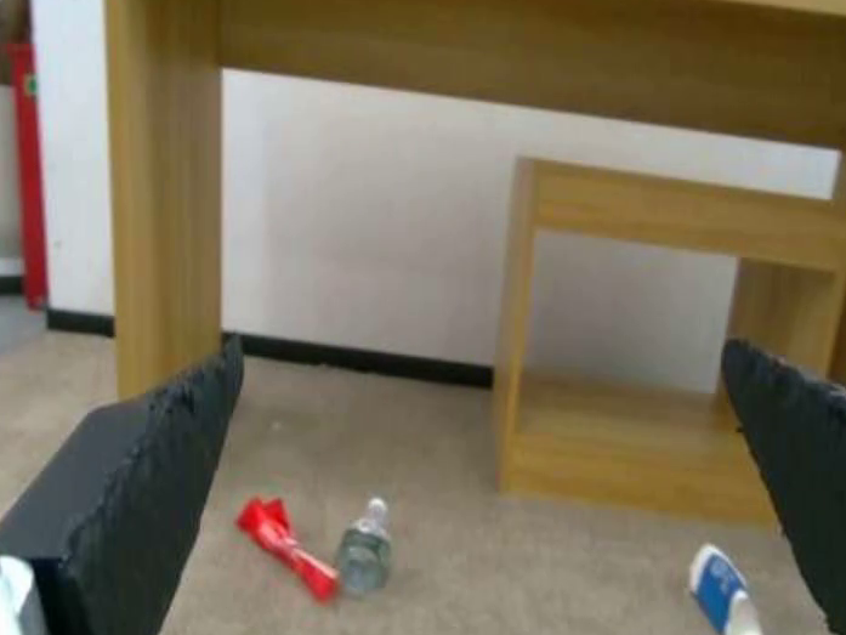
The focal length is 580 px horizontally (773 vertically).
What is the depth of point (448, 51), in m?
1.165
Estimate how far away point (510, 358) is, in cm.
113.6
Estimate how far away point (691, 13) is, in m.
1.131
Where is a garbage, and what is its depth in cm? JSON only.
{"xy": [717, 584], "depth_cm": 85.8}
